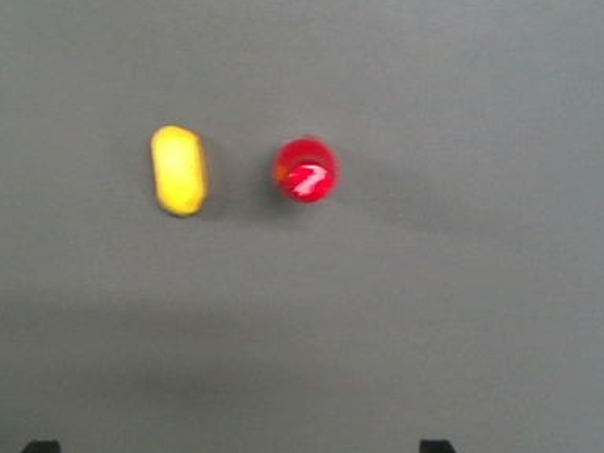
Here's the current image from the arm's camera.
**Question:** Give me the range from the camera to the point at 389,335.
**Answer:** around 62.3 cm

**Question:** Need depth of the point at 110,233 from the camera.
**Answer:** around 59.3 cm

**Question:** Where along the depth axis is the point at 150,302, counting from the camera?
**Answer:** around 60.6 cm

